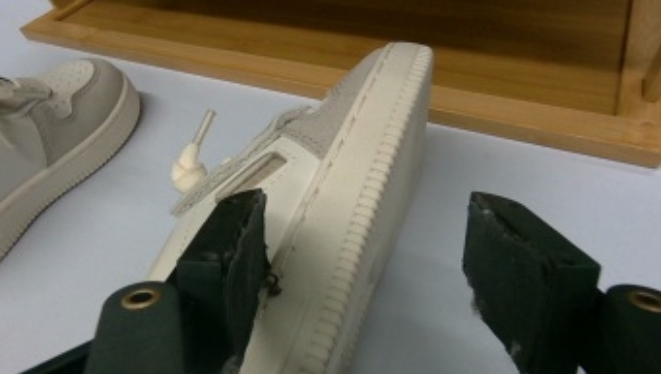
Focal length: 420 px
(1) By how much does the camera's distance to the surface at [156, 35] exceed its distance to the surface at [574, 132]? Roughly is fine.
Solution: Approximately 13cm
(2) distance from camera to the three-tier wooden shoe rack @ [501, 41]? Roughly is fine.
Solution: Approximately 26cm
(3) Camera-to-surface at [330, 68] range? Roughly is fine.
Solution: Approximately 26cm
